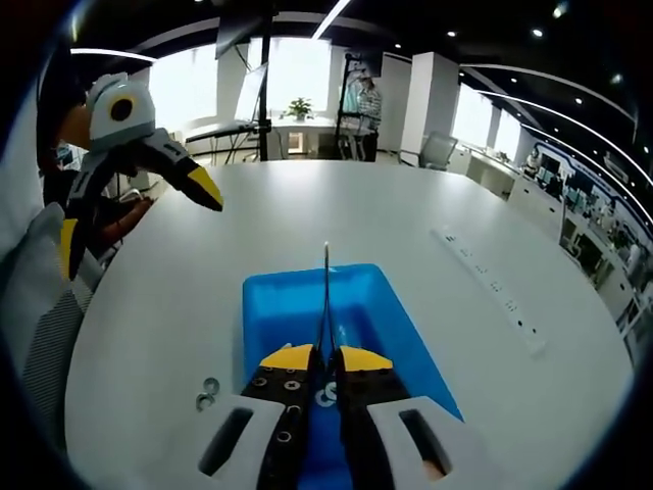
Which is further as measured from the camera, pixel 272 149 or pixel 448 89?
pixel 448 89

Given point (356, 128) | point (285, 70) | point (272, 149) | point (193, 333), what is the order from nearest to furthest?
point (193, 333) < point (356, 128) < point (272, 149) < point (285, 70)

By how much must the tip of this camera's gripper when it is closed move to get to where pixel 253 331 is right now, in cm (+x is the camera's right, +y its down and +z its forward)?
(-5.7, -0.3, 1.6)

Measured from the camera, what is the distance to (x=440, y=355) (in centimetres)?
17.6

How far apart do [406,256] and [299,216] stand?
0.187 m

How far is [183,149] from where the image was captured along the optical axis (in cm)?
16.5

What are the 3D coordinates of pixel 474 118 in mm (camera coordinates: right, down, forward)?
(3336, -2965, 3357)

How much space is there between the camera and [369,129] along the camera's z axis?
2035 millimetres

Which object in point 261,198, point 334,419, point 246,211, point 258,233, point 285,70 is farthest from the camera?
point 285,70

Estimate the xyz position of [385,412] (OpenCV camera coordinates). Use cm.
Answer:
(1.8, 5.0, 5.1)

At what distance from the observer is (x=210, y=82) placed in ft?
8.947

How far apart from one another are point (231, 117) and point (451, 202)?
4.303 meters

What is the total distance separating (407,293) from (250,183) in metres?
0.424

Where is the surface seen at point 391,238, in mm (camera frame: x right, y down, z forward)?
(101, -18, 334)

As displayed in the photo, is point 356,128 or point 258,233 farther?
point 356,128

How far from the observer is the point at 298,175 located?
0.543 m

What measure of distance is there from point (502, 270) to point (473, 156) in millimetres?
2809

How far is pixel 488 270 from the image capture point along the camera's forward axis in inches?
11.41

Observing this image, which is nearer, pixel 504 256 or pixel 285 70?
pixel 504 256

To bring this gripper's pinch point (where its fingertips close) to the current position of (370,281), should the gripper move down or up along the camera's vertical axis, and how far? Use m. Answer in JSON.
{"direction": "up", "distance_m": 0.032}

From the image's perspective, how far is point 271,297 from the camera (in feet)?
0.599

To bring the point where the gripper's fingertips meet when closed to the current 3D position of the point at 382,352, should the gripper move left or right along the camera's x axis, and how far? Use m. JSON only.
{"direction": "right", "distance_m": 0.045}

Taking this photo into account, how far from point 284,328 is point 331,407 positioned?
0.087m

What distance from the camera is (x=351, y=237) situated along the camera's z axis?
0.326 meters

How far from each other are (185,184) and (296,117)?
119.15 inches

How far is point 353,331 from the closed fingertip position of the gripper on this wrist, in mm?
75

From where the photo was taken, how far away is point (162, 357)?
0.462 feet
